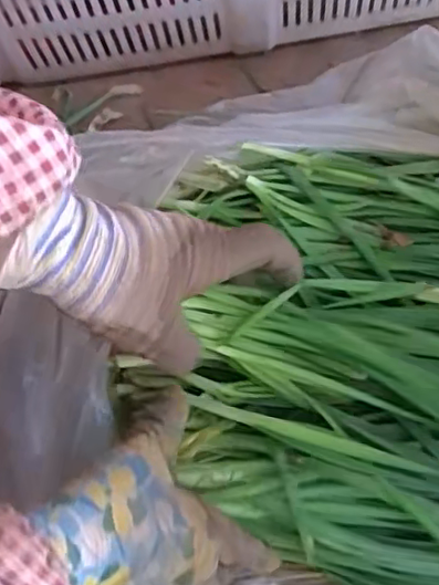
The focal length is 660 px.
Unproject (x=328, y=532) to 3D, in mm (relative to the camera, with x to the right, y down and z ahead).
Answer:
(64, 141, 373)

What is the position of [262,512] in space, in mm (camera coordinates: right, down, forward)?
(25, 128, 376)

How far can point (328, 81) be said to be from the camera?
0.505 m

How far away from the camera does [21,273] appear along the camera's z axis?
316 mm

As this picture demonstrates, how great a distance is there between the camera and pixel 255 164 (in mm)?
435

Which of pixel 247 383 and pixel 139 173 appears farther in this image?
pixel 139 173

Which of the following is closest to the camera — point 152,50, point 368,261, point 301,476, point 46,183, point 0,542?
point 0,542

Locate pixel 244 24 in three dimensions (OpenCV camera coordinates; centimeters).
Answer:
(2.4, -23.2, 61.3)

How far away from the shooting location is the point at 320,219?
43.2 cm

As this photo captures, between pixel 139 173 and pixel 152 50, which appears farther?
pixel 152 50

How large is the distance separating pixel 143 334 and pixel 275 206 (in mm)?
144

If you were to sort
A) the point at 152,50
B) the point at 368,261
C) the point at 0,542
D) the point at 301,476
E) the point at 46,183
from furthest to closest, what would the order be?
the point at 152,50
the point at 368,261
the point at 301,476
the point at 46,183
the point at 0,542

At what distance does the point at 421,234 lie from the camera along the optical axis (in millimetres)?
441

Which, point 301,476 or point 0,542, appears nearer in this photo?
point 0,542

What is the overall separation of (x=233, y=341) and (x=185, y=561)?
12.5 centimetres

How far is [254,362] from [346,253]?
9.8cm

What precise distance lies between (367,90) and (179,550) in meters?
0.353

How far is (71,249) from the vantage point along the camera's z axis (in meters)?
0.319

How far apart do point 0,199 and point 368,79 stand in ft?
1.031

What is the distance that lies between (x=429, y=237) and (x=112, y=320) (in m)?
0.229

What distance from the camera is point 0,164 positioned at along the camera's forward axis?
28.5 centimetres

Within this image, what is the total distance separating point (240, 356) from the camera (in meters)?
0.386

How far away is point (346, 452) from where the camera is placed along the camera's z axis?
1.221ft
